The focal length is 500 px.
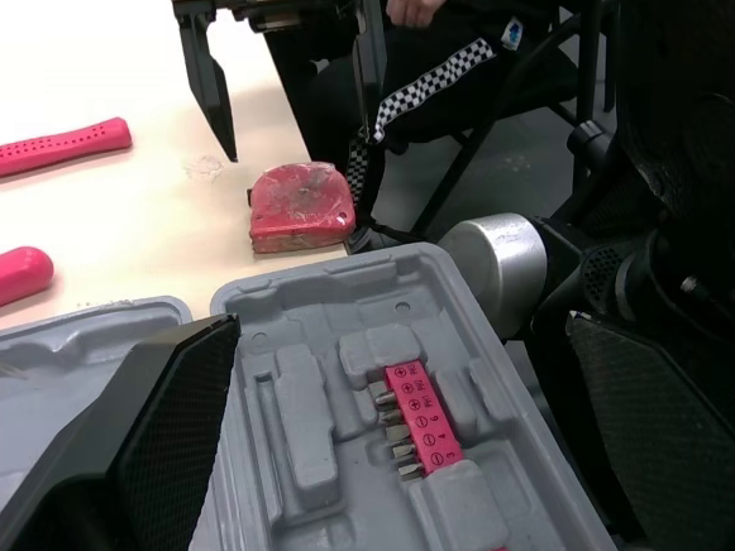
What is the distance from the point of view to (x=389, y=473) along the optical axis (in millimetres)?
189

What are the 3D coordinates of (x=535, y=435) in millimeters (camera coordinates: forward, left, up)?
(195, -67, -64)

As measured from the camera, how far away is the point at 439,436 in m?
0.20

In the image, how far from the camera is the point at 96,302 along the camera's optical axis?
26.0cm

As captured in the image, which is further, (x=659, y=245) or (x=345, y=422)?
(x=659, y=245)

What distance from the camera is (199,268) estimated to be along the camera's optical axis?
0.28m

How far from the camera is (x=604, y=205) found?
0.53 meters

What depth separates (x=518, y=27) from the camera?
32.80 inches

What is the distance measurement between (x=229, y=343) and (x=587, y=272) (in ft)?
0.82

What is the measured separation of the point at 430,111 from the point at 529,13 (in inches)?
8.92

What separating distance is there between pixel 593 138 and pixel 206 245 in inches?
17.22

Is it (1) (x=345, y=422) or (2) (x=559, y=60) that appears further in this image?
(2) (x=559, y=60)

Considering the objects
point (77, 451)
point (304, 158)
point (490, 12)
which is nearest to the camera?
point (77, 451)

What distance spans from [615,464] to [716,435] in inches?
1.06

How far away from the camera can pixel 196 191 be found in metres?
0.33

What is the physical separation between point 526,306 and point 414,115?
578 millimetres

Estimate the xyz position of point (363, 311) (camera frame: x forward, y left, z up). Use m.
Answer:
(0.243, 0.002, -0.018)

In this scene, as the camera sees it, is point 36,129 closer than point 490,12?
Yes

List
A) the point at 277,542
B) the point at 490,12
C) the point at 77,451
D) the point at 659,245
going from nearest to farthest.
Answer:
1. the point at 77,451
2. the point at 277,542
3. the point at 659,245
4. the point at 490,12

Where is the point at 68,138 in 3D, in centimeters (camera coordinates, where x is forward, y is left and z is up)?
(32.4, 19.6, 9.0)

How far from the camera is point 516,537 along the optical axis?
0.18 metres

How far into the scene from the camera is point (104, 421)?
0.202 feet

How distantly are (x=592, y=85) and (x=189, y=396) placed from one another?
0.98 m
